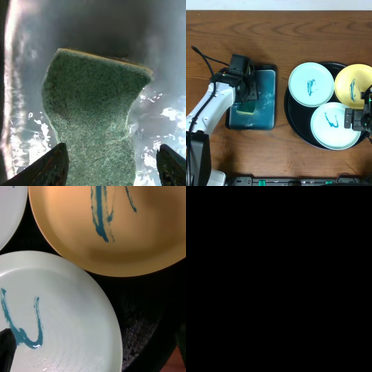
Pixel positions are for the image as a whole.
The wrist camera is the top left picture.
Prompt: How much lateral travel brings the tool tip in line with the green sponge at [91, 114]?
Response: 1.6cm to the left

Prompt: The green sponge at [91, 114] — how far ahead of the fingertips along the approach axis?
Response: 3.8cm

